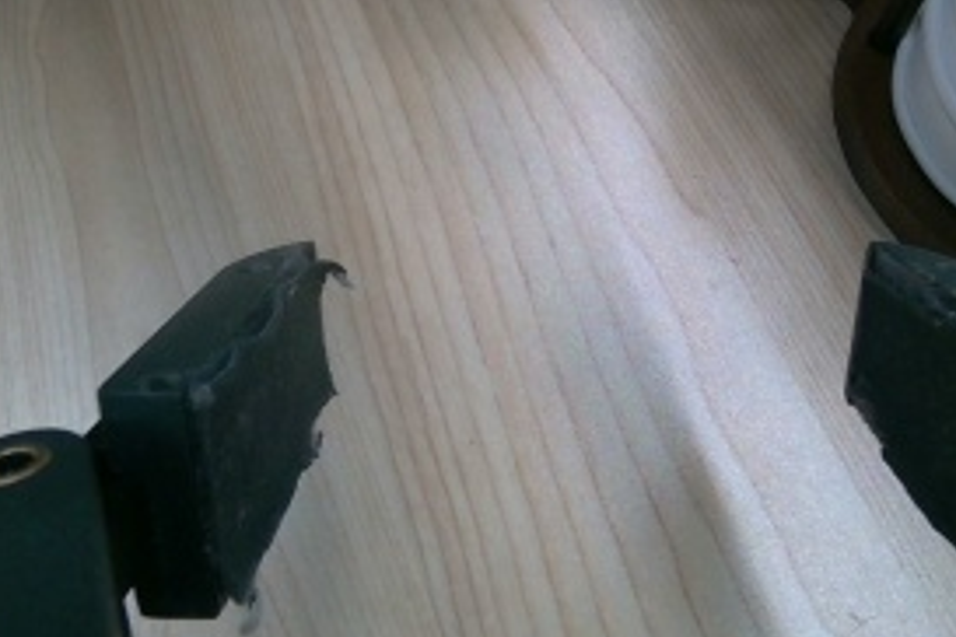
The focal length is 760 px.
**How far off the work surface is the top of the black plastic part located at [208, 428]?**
about 8.5 cm

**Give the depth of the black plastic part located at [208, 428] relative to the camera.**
about 7.9 cm

